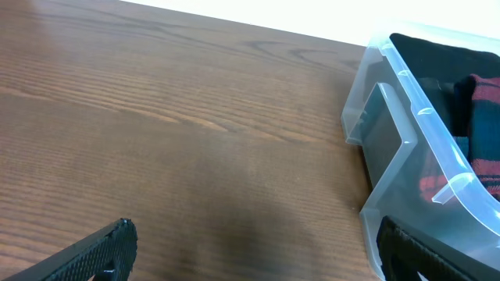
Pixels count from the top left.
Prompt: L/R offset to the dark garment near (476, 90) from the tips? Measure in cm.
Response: Right by 18.2 cm.

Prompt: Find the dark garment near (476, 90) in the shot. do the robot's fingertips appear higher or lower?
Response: Lower.

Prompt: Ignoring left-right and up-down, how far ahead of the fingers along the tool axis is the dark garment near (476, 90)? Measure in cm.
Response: Roughly 12.9 cm.

